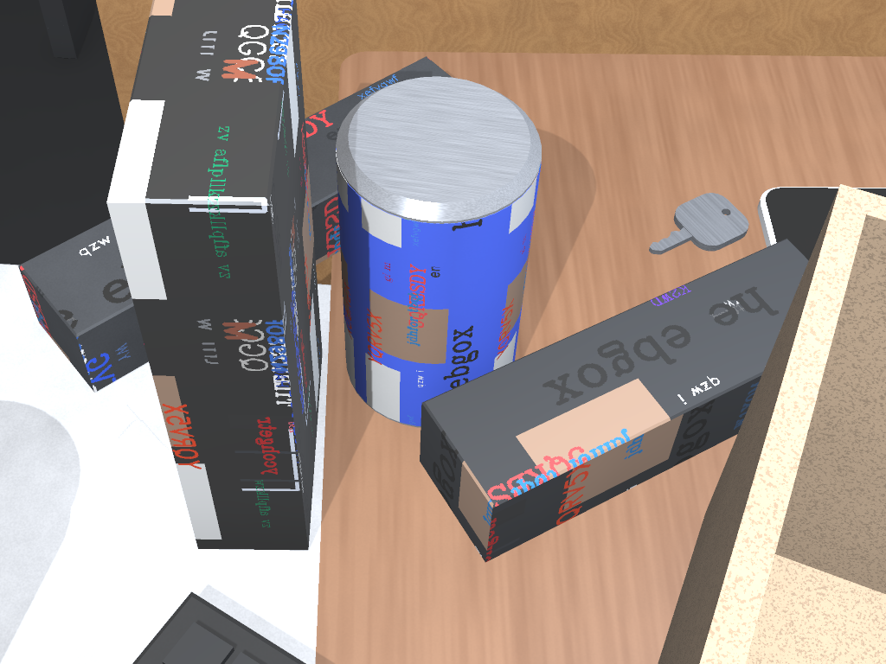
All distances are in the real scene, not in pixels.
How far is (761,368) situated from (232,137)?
0.222 meters

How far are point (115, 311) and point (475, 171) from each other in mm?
154

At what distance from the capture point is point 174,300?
1.054 ft

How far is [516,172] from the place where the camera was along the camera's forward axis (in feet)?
1.243

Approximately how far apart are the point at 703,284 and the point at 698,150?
0.407 ft

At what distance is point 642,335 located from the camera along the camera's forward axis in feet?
1.461

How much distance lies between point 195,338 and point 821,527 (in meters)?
0.220

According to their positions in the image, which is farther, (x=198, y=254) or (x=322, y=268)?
(x=322, y=268)

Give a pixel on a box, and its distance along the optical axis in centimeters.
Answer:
[226,262], 30.9 centimeters

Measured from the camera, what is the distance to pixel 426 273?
39.0cm

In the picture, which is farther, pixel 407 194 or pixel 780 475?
pixel 407 194

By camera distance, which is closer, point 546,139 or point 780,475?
point 780,475

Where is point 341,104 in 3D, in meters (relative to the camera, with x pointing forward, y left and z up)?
(0.522, 0.043, 0.097)

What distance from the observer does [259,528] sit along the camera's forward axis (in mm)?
419

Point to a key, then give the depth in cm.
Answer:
[704,225], 53.0 cm

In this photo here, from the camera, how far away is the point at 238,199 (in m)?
0.293

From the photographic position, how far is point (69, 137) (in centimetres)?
171.4

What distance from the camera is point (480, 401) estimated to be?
1.394 ft

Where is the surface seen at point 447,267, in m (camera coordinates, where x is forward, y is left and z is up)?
(0.388, -0.002, 0.020)
